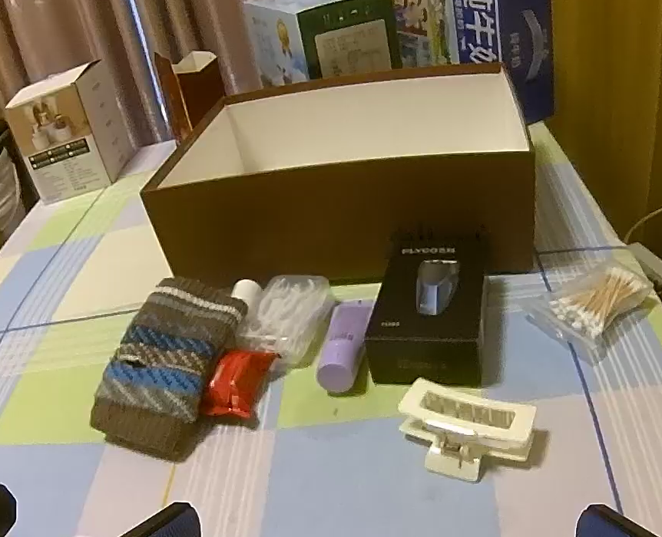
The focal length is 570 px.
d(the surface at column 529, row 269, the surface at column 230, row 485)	0.309 m.
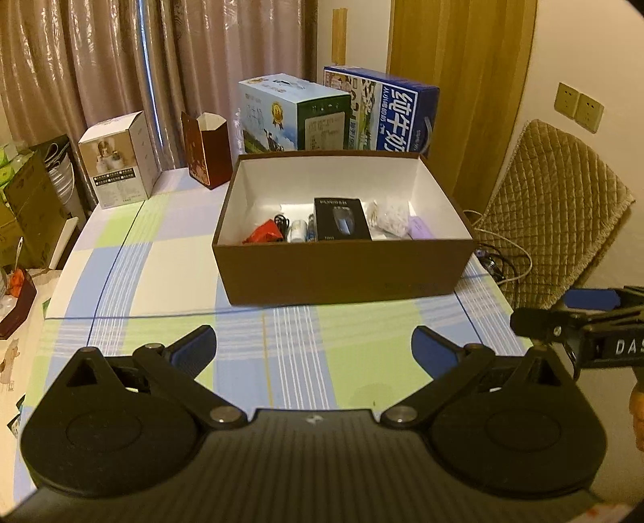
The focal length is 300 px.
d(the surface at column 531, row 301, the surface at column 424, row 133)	0.606 m.
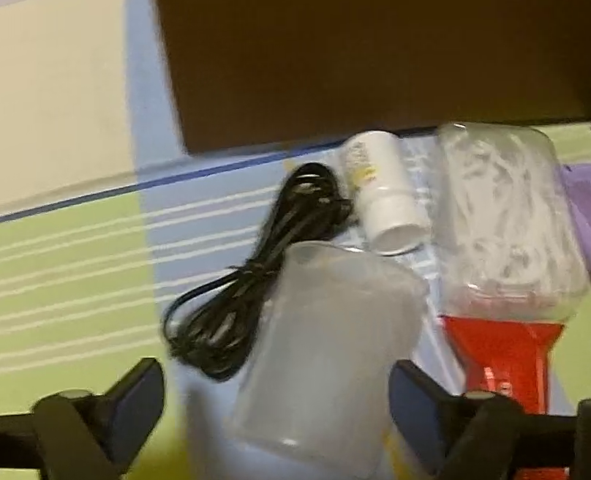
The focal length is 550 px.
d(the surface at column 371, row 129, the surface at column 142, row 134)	0.109 m.
